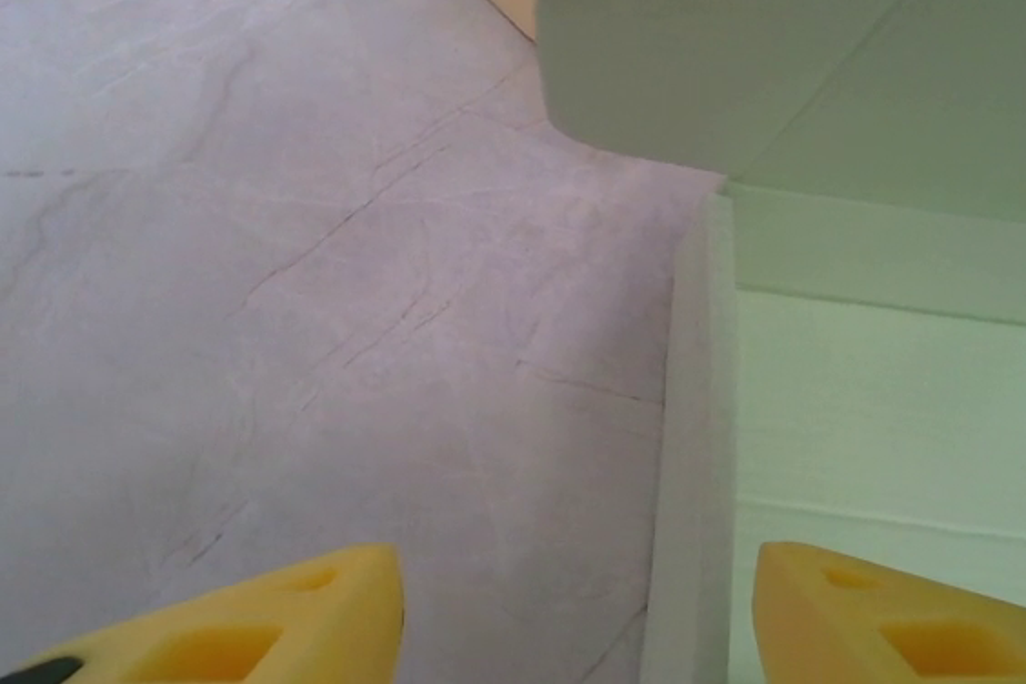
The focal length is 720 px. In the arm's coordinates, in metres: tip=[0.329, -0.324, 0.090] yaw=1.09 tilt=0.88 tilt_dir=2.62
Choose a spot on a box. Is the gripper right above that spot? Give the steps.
Box: at (912, 62)
Spot straight below the gripper: (560, 601)
Error right in the picture ≈ 0.044 m
Error up in the picture ≈ 0.065 m
Picture right, in the arm's axes = (cos(yaw), sin(yaw)) = (cos(1.09), sin(1.09)) = (0.462, 0.887)
Picture up, in the arm's axes = (-sin(yaw), cos(yaw)) = (-0.887, 0.462)
Move = error right × picture right + error up × picture up = 0.044 × (0.462, 0.887) + 0.065 × (-0.887, 0.462) = (-0.037, 0.069) m
New position = tip + move = (0.329, -0.324) + (-0.037, 0.069) = (0.292, -0.255) m
Distance to move = √((-0.037)² + 0.069²) = 0.078 m
Lined up (within 0.02 m)? 0.078 ≥ 0.02, so no
